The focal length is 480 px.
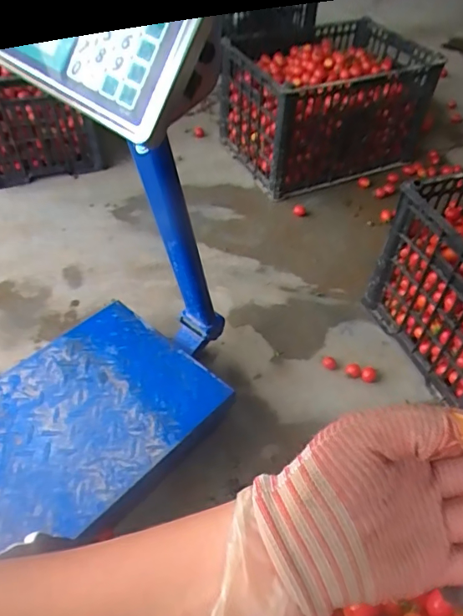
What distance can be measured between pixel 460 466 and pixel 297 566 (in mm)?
104

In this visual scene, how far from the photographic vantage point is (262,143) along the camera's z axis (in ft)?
4.254

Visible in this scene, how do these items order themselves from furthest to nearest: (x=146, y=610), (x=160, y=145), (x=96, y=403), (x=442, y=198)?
(x=442, y=198)
(x=96, y=403)
(x=160, y=145)
(x=146, y=610)

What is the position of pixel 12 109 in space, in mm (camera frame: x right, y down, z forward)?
(-499, -453, 1096)

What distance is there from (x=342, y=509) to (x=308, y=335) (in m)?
0.863

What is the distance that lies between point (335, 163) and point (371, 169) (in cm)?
13.3

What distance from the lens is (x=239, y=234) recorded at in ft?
4.124

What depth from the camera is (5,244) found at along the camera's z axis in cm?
113.6

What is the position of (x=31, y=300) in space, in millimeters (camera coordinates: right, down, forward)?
(-416, -15, 997)

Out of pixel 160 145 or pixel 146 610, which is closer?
pixel 146 610

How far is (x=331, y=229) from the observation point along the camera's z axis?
1222 millimetres

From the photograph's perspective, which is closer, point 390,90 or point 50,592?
point 50,592

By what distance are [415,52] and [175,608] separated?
1465 mm

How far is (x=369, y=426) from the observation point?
0.216 meters

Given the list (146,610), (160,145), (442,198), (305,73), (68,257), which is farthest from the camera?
(305,73)

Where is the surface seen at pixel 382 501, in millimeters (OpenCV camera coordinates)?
(68, 88, 218)

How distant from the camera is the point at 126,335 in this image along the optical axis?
0.837 meters

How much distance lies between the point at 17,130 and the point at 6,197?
0.564ft

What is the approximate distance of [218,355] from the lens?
921 millimetres

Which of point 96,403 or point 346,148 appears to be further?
point 346,148

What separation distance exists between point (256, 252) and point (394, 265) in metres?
0.341

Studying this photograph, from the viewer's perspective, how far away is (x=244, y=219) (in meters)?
1.233

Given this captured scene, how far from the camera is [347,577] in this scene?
21.1 cm
